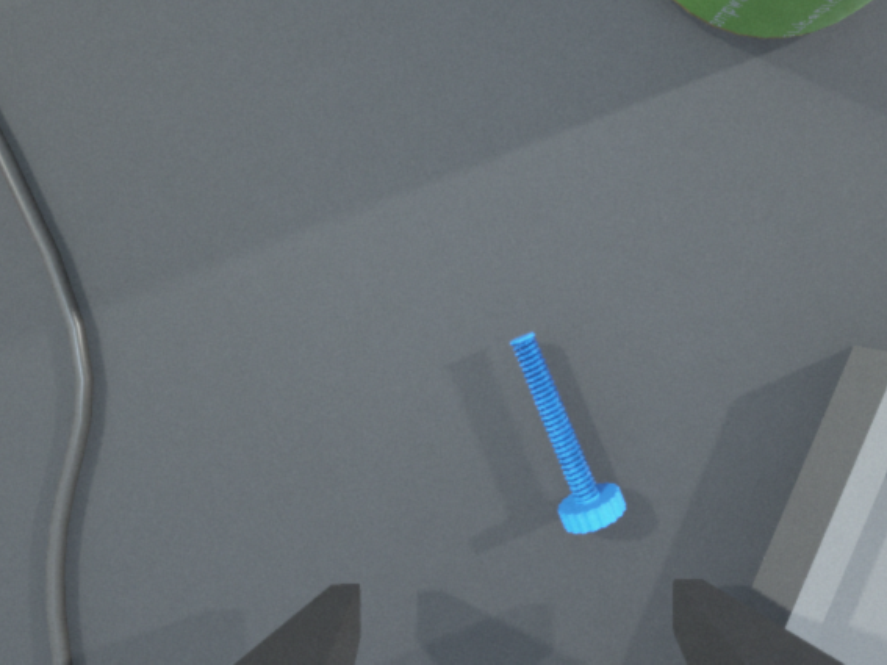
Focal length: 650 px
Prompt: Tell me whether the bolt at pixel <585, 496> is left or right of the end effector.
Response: Right.

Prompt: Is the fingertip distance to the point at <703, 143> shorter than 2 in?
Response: No.

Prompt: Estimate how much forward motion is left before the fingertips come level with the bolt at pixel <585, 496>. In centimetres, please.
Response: Approx. 0.8 cm.

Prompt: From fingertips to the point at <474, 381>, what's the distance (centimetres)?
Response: Approx. 4.8 cm.

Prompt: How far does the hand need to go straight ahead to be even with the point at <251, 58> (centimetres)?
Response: Approx. 2.3 cm.

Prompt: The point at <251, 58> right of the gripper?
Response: No.

